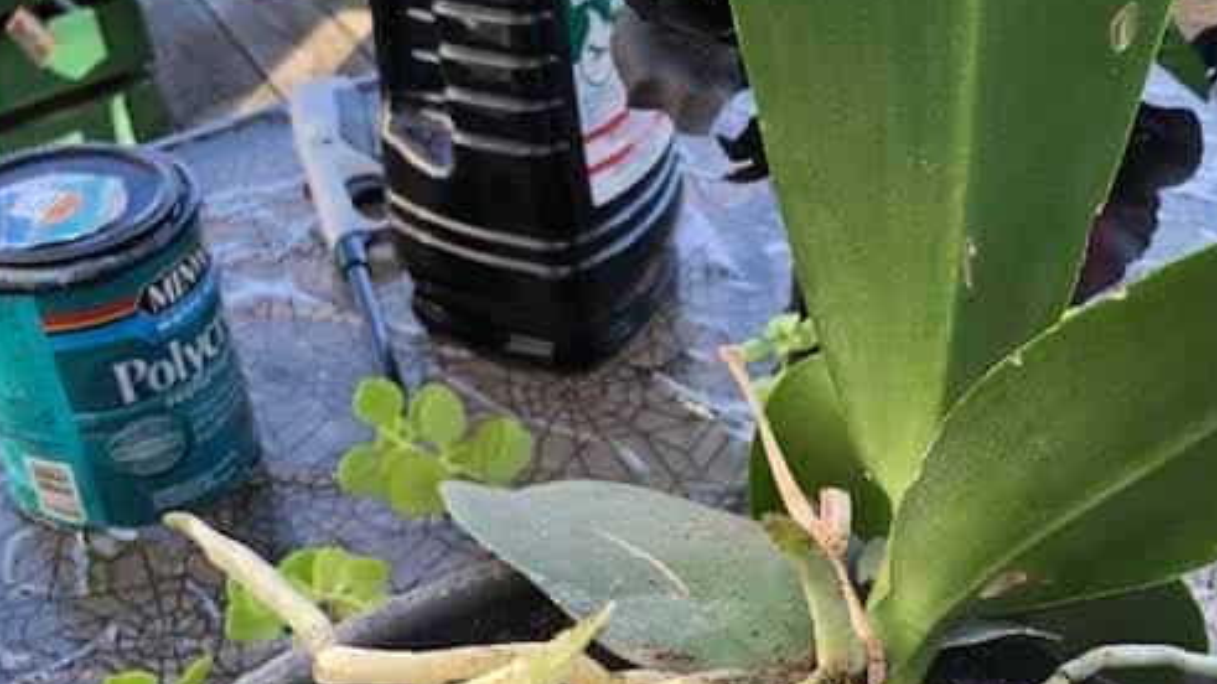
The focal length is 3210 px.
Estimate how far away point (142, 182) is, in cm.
101.7
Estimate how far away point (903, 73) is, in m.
0.598
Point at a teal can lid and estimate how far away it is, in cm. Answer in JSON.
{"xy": [55, 211], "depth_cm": 100.2}
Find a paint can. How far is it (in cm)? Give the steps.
Pixel: (95, 335)
Edges: (26, 157), (159, 514)
Apparent span = √((159 - 26)² + (514 - 157)²) = 381 px
Actual span ≈ 12.0 cm
Distance from the camera = focal length × actual span / apparent span = 3210 × 12.0 / 381 = 101.1 cm
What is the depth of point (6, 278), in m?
0.978
